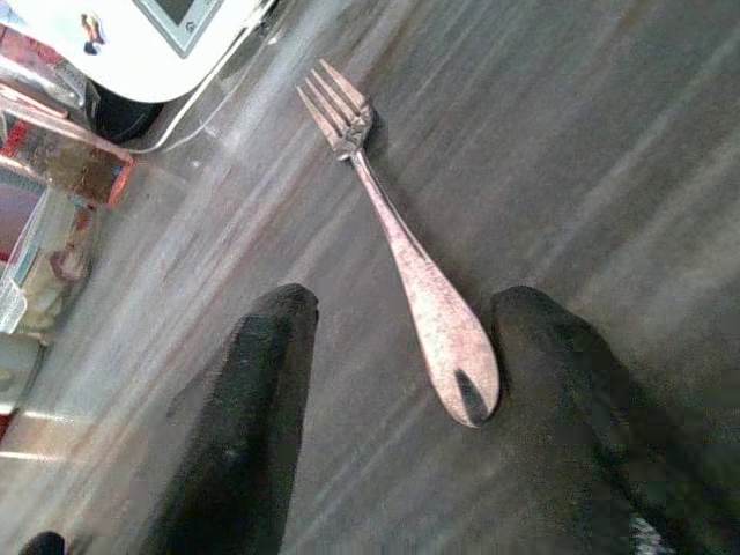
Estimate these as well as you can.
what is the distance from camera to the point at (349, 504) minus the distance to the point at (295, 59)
-11.2 cm

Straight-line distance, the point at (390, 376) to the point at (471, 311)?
2.7 cm

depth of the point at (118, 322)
28.8 cm

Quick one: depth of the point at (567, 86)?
11.0 cm

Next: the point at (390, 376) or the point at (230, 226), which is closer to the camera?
The point at (390, 376)

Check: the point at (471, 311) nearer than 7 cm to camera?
No

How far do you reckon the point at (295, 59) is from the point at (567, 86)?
15.4 cm

